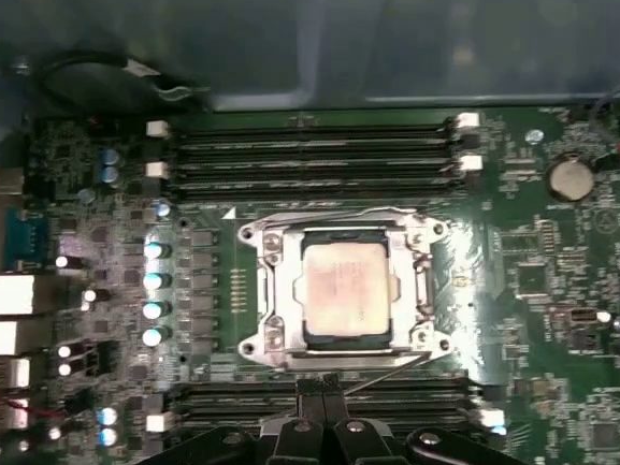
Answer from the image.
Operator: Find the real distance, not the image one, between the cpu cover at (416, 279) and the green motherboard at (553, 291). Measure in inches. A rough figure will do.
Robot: 3 in
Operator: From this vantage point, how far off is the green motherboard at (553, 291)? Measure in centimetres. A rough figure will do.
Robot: 21 cm
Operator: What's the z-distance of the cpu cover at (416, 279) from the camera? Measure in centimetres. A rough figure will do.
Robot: 20 cm
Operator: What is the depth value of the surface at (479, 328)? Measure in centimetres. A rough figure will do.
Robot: 21 cm
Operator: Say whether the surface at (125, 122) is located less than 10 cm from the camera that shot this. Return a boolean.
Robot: False
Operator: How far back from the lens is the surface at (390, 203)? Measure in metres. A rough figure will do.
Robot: 0.21 m
